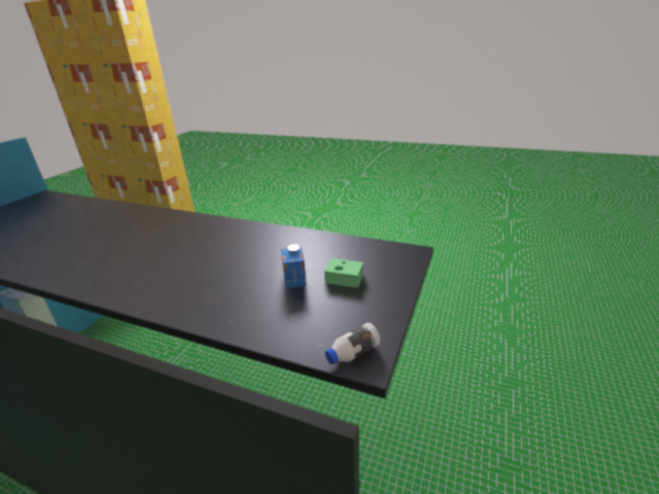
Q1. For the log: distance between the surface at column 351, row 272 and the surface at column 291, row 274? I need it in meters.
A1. 0.156

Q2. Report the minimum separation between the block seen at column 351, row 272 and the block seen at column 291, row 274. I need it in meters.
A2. 0.049

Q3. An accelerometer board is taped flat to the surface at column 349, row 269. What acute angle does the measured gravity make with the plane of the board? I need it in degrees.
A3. 88

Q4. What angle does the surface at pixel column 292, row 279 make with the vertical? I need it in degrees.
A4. 0

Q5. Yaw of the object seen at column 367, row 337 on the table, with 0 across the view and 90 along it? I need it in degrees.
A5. 35

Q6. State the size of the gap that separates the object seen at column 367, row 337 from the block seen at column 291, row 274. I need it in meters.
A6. 0.246

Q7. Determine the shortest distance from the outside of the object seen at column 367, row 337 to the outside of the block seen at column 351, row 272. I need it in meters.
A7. 0.185

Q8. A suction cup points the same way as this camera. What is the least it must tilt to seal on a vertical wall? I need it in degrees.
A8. 29

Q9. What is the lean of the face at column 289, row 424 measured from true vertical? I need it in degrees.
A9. 0

